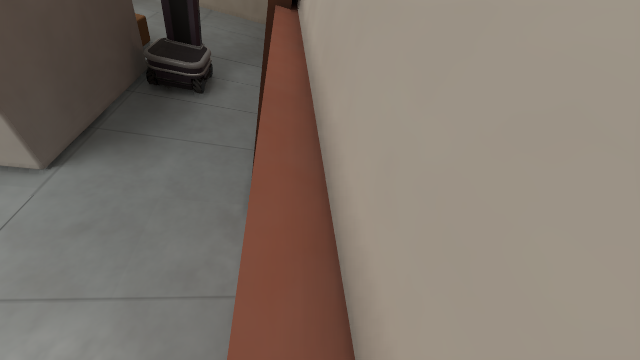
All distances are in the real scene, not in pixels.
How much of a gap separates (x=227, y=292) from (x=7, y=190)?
42.02 inches

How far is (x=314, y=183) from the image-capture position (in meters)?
0.193

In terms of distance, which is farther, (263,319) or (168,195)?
(168,195)

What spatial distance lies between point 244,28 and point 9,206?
332.2 centimetres

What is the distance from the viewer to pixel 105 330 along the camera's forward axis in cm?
80.0

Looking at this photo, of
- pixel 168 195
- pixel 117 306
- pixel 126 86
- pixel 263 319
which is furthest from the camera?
pixel 126 86

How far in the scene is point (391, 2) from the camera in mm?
121

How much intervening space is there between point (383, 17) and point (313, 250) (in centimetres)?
14.1

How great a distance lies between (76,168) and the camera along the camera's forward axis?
46.67 inches

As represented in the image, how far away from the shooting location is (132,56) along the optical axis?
174.0cm

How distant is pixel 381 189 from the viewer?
4.31 inches

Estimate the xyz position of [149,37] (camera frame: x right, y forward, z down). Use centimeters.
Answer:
(-167.5, 231.4, -140.0)

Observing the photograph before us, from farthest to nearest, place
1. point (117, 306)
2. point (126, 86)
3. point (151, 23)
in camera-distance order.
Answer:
point (151, 23) > point (126, 86) > point (117, 306)

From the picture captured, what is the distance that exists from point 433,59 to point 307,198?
4.81 inches

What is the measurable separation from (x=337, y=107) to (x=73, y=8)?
5.890ft

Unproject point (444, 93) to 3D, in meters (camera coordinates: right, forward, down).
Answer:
(0.041, 0.077, -0.028)

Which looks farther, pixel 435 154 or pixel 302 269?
pixel 302 269

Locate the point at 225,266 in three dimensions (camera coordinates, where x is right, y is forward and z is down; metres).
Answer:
(-0.420, 1.047, 0.385)

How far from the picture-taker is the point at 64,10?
113.8 cm

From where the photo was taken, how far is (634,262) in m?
0.036

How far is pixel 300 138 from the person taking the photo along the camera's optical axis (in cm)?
23.2

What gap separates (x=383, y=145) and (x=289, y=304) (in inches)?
3.76

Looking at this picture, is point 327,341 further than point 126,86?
No
